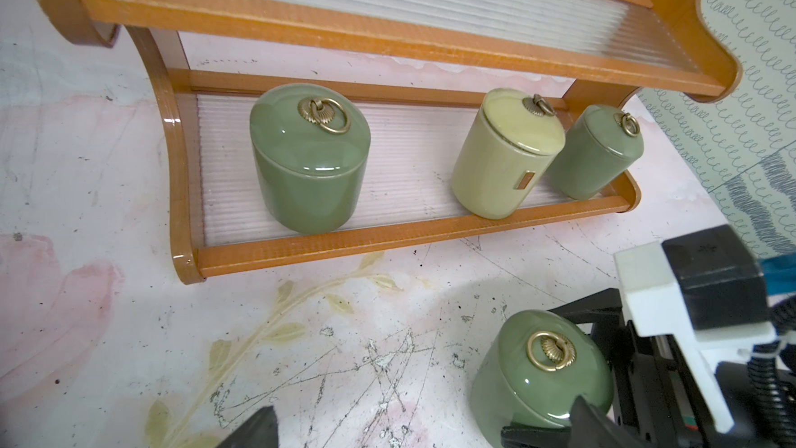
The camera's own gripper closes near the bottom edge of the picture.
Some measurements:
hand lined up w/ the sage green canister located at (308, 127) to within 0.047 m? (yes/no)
No

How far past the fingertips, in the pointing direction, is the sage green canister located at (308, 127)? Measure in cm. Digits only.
13.3

